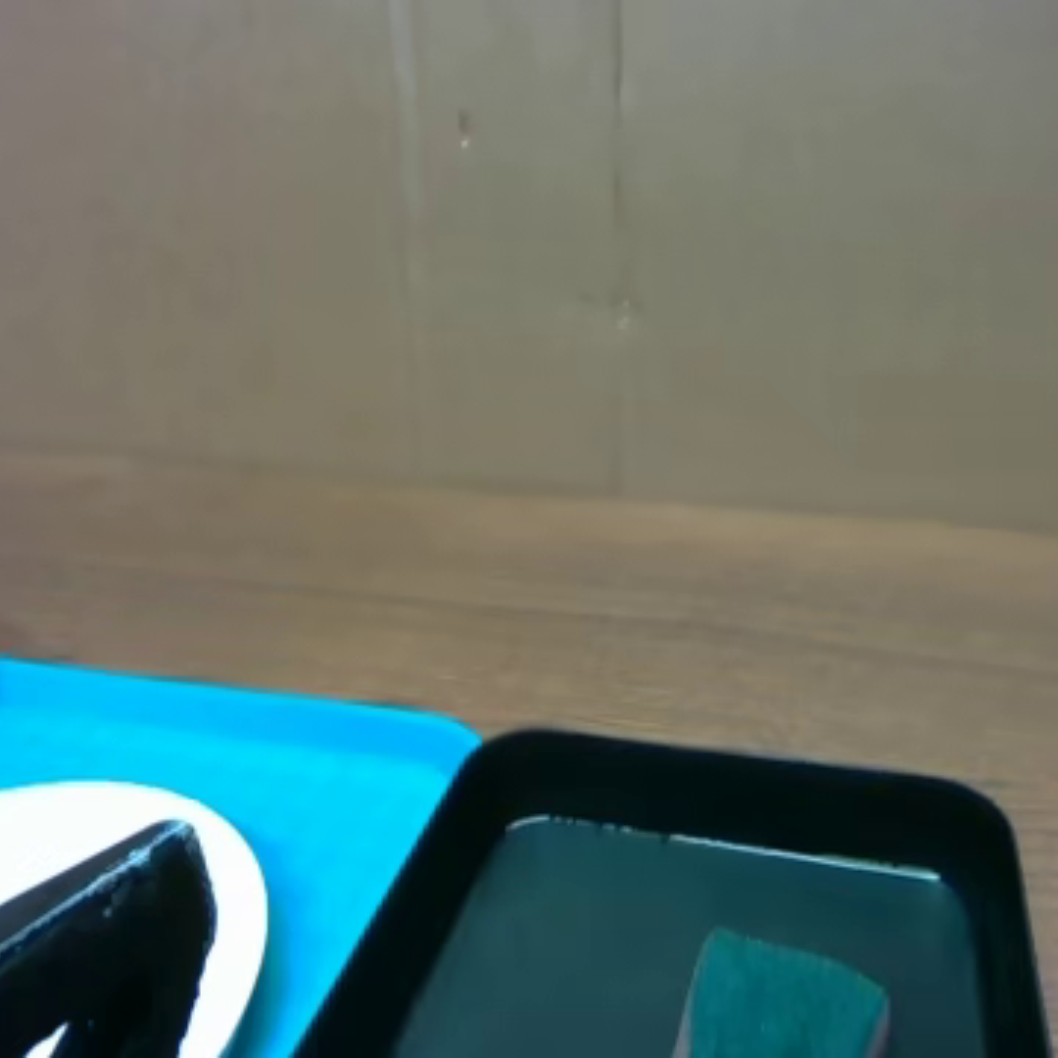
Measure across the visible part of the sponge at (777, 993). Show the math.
Physical size ≈ 5.5 cm
Edge pixels: (689, 993), (886, 993)
Size in pixels = 886 − 689 = 197 px
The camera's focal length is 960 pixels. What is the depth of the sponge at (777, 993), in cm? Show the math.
Distance = focal length × physical size ÷ size in pixels = 960 × 5.5 ÷ 197 = 26.8 cm
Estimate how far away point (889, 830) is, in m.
0.336
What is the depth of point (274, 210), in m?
0.631
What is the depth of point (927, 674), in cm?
46.3
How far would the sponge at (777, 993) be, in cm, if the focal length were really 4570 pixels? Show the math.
Distance = focal length × physical size ÷ size in pixels = 4570 × 5.5 ÷ 197 = 127.6 cm
